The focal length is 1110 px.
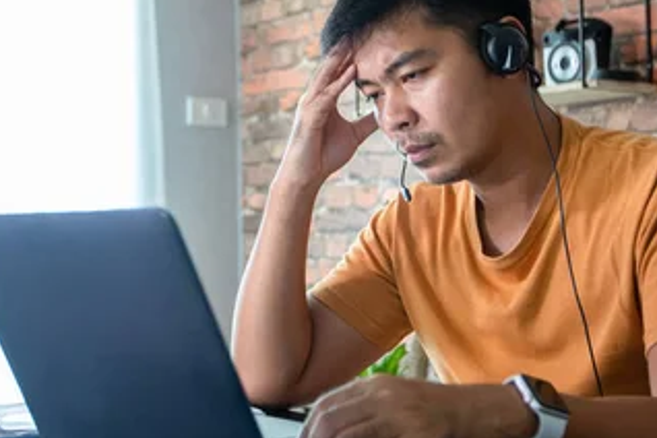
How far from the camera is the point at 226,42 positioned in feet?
12.4

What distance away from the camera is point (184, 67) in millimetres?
3648

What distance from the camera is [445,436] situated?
873mm

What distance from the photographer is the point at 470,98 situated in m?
1.39

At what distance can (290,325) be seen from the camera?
146 cm

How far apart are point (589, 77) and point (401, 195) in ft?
3.55

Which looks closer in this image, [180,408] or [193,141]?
[180,408]

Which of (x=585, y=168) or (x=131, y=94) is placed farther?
(x=131, y=94)

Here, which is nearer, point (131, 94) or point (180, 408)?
point (180, 408)

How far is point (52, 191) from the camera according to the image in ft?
10.9

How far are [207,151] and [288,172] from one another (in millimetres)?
2234

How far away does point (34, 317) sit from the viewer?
3.20 feet

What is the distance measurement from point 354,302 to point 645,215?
459mm

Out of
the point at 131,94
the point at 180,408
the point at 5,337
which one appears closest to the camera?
the point at 180,408

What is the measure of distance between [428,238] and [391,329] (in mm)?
147

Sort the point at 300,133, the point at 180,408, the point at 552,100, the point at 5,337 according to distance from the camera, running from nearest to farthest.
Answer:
the point at 180,408
the point at 5,337
the point at 300,133
the point at 552,100

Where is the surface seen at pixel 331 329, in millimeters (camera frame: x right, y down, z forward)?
(3, 152, 1549)

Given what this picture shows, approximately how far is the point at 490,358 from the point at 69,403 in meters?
0.60

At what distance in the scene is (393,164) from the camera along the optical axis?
3.19 m

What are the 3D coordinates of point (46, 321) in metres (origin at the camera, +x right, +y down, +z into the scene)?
(-0.25, 0.09, 0.96)

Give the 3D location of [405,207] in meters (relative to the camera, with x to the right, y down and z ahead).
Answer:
(0.11, -0.02, 1.56)

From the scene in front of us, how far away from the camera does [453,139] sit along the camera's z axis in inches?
54.5

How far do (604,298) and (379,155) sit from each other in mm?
1981
